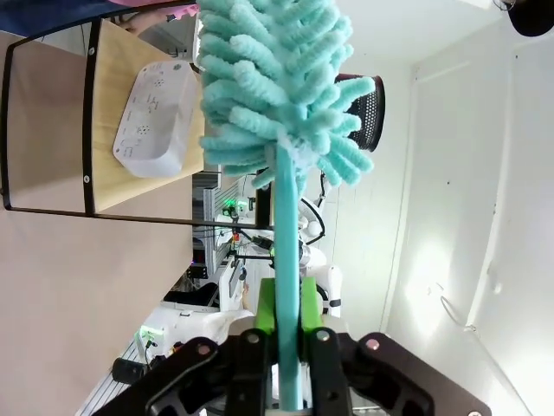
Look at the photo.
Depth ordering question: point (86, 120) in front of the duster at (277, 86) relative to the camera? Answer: No
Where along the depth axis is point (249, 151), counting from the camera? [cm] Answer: Approx. 12.7 centimeters
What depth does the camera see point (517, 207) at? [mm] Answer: Approx. 1580 millimeters
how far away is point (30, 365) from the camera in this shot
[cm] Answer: Approx. 30.7 centimeters
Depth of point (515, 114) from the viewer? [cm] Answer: Approx. 154.7 centimeters
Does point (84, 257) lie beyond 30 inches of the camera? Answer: No
